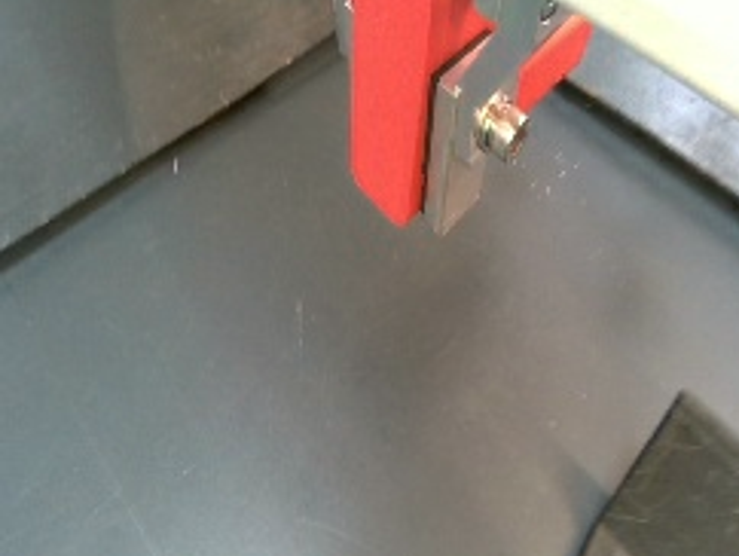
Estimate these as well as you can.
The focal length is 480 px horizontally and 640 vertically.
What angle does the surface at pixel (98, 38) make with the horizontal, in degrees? 50
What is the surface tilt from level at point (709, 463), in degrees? 50
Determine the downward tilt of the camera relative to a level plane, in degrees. 54
